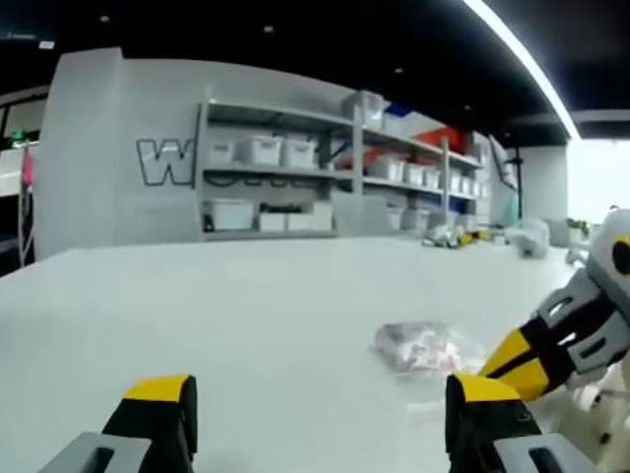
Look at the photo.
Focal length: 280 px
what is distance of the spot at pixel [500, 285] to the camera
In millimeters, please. 476 millimeters.
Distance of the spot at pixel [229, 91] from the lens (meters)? 2.732 meters.
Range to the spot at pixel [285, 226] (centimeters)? 269.1 centimeters.
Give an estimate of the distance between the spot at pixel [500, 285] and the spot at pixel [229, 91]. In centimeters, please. 311.0 centimeters.
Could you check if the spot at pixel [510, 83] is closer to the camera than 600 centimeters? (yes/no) Yes.
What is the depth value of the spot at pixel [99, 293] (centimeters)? 36.2 centimeters.
